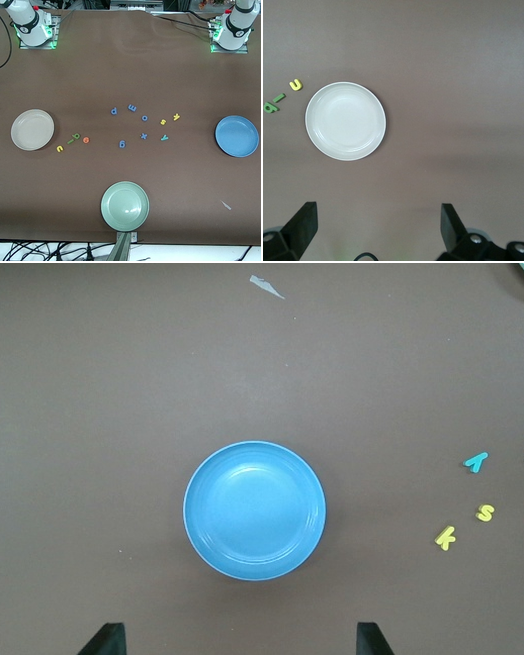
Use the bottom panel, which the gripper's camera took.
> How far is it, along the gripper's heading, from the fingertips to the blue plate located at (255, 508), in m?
0.398 m
